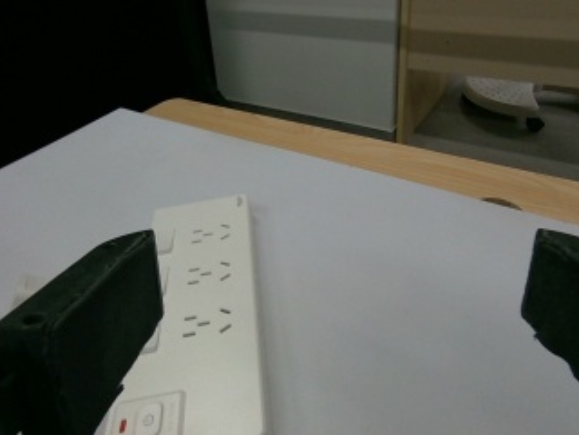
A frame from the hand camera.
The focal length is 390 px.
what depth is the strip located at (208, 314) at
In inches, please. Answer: 10.2
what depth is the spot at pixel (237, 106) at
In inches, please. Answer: 69.2
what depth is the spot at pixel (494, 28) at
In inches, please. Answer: 45.4
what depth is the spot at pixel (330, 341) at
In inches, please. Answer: 10.2
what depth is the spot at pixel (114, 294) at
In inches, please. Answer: 2.9
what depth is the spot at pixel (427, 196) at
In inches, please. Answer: 14.3
